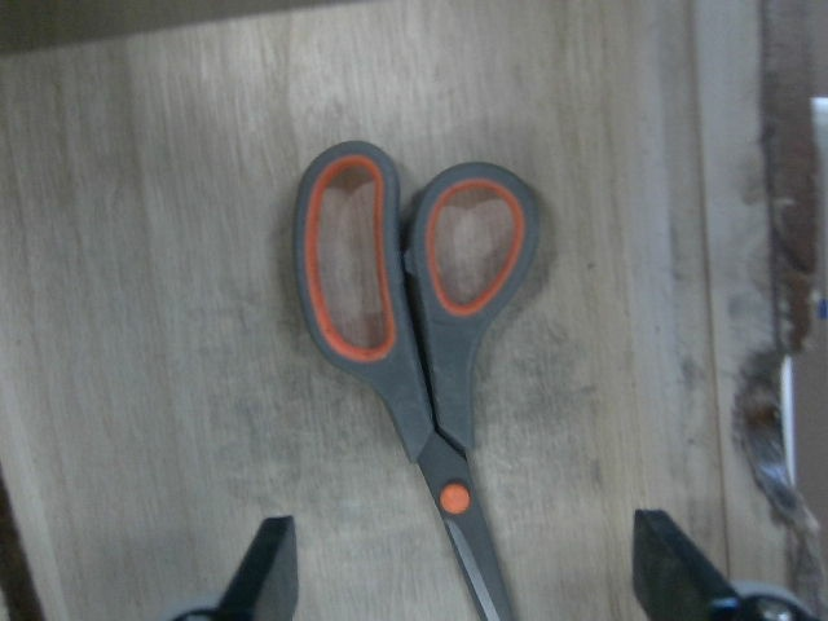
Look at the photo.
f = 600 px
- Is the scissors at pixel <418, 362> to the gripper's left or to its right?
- left
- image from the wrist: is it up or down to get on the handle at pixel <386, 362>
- up
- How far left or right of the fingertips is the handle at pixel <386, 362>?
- 22 mm to the left
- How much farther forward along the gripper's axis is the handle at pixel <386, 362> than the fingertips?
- approx. 38 mm
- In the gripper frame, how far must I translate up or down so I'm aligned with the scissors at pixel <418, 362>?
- 37 mm up
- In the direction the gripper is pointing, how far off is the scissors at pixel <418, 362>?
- approx. 40 mm
